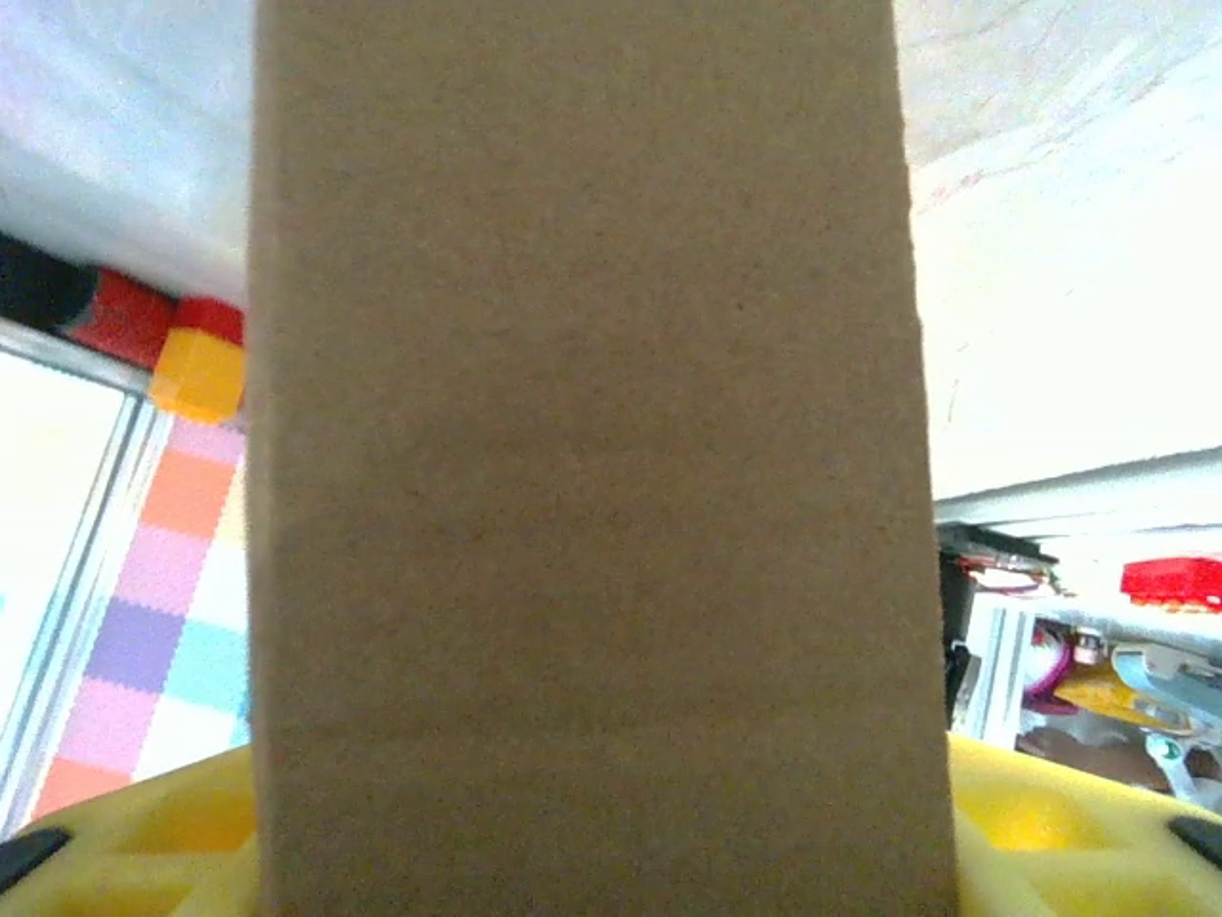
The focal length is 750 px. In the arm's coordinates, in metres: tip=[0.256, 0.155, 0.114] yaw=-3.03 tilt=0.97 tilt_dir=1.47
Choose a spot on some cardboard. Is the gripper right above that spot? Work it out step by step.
Cardboard: pixel (573, 478)
Where the gripper would land: (813, 14)
Gap right in the image ~ -0.011 m
Gap up in the image ~ 0.039 m, ignoring height (the point only appears below the landing spot because of the viewpoint)
Image right, in the arm's axes = (cos(yaw), sin(yaw)) = (cos(-3.03), sin(-3.03)) = (-0.994, -0.111)
Image up, in the arm's axes = (-sin(yaw), cos(yaw)) = (0.111, -0.994)
Move = gap right * image right + gap up * image up = -0.011 * (-0.994, -0.111) + 0.039 * (0.111, -0.994) = (0.015, -0.038) m
Target = tip + move = (0.256, 0.155) + (0.015, -0.038) = (0.271, 0.117) m
Distance to move = sqrt(0.015**2 + (-0.038)**2) = 0.041 m
Lined up (within 0.02 m)? 0.041 >= 0.02, so no
